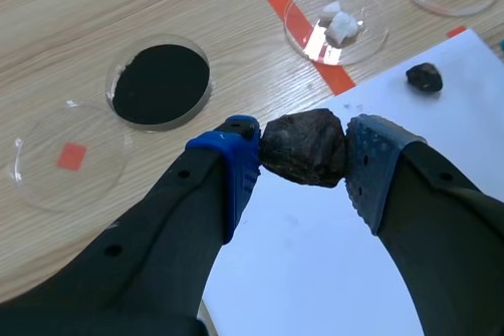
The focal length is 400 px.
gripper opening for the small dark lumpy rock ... 30 mm.
